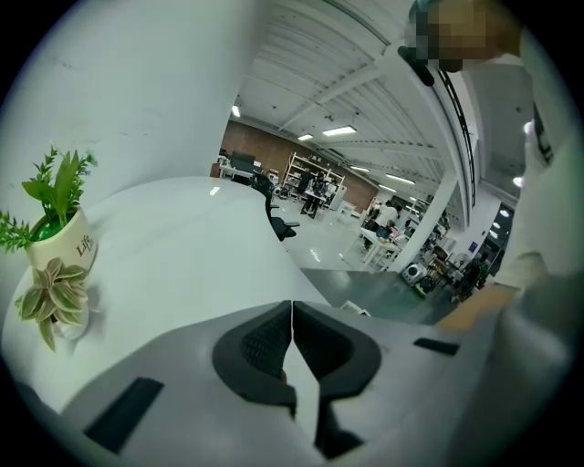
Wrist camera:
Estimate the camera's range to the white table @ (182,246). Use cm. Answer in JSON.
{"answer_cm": 22.2}
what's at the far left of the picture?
small potted plants
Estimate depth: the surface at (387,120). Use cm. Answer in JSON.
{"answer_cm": 182.7}
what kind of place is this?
a big indoor workspace or lab
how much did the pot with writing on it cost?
can't tell from the photo
